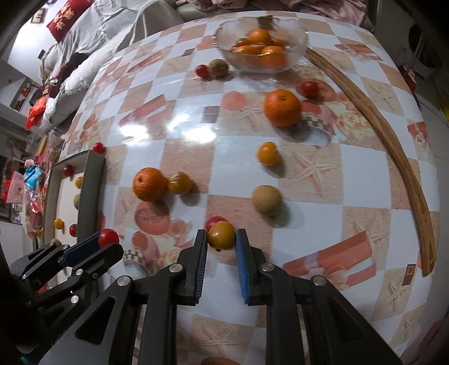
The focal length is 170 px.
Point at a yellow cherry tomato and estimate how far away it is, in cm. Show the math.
Position in the image: (221, 234)
Edge pixels: (221, 221), (221, 250)
Apparent size = 250 − 221 = 29 px
Actual size ≈ 2.0 cm
Distance = focal length × actual size / apparent size = 170 × 2.0 / 29 = 11.7 cm
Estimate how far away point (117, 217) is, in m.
0.197
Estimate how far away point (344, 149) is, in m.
0.138
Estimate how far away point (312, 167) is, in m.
0.145
